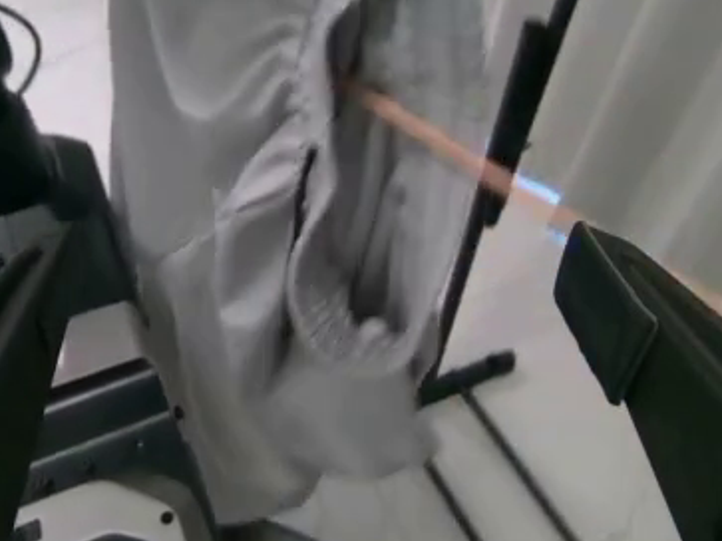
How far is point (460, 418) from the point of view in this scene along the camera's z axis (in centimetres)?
121.8

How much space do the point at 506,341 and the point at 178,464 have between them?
1.05 metres

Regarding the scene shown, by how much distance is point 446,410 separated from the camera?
122.9 cm

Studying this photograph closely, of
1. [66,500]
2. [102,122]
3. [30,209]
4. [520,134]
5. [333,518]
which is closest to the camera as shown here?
[66,500]

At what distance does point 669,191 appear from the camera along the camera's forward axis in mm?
1386

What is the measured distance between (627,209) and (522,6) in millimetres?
528

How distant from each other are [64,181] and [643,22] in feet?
3.73

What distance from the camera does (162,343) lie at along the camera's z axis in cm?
42.9

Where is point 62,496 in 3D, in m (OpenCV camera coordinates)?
(-0.170, 0.129, 0.346)

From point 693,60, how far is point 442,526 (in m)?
0.96

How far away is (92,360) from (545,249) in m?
1.30

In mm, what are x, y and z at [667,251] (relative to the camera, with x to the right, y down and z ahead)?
(615, -39, 1388)

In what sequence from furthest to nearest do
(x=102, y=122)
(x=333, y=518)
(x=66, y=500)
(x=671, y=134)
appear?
1. (x=102, y=122)
2. (x=671, y=134)
3. (x=333, y=518)
4. (x=66, y=500)

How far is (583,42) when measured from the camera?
1432 mm

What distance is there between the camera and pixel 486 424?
3.983 ft

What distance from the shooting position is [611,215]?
1521mm

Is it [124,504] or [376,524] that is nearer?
[124,504]

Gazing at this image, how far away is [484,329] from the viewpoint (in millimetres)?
1368

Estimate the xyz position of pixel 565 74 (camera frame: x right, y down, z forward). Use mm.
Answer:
(454, -442, 1501)

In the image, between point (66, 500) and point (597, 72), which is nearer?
point (66, 500)

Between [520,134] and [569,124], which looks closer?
[520,134]

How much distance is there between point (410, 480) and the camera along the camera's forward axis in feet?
3.70

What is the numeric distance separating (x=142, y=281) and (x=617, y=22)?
1.23 m
